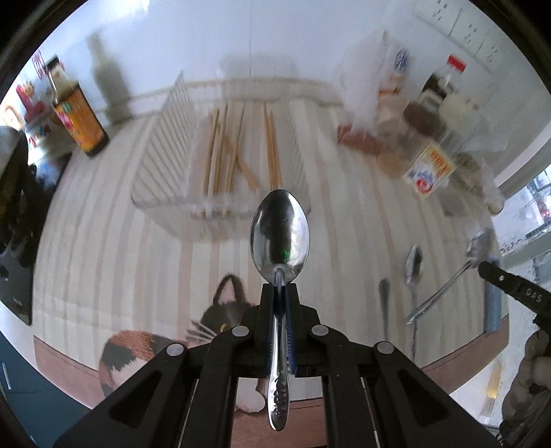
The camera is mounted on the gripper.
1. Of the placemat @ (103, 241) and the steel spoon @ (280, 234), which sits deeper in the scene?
placemat
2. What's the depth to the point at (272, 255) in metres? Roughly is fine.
0.13
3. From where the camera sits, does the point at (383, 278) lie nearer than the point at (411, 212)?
yes
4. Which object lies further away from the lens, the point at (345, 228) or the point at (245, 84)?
point at (245, 84)
